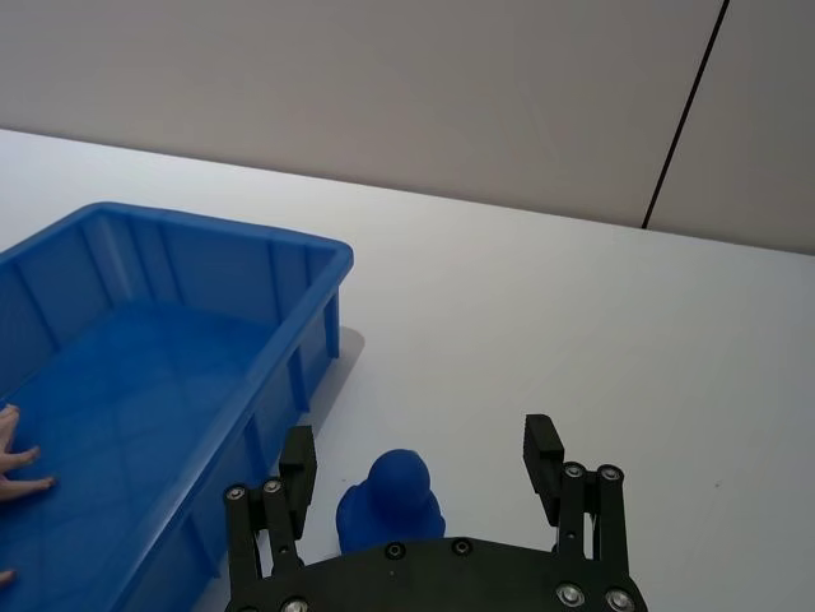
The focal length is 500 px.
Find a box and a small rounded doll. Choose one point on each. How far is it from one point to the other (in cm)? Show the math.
Box: at (218, 231), depth ≈ 30.0 cm
Small rounded doll: at (391, 490), depth ≈ 21.0 cm
Difference in the image plane ≈ 16.2 cm
Depth difference = 30.0 − 21.0 = 9.0 cm
Straight-line distance = √(difference in the image plane² + depth difference²) = √(16.2² + 9.0²) = 18.5 cm
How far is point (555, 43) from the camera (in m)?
0.42
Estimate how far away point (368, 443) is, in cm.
27.6
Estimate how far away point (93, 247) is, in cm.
31.6
